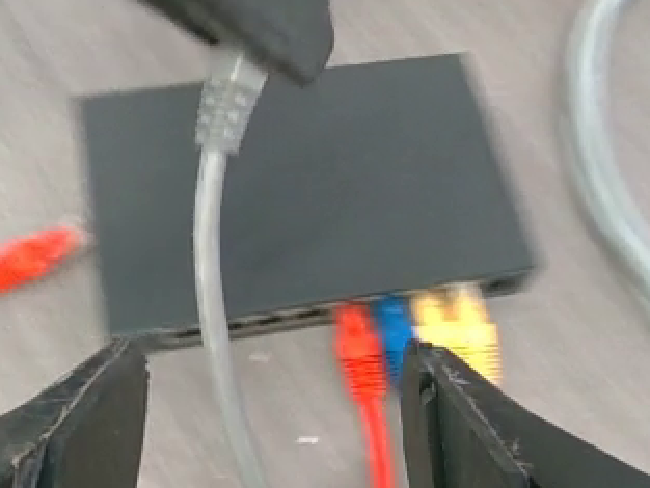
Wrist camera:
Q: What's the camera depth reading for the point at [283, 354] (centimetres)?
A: 30 cm.
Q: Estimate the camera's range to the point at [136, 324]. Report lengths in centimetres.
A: 27 cm.
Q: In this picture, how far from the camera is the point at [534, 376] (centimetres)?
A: 30 cm.
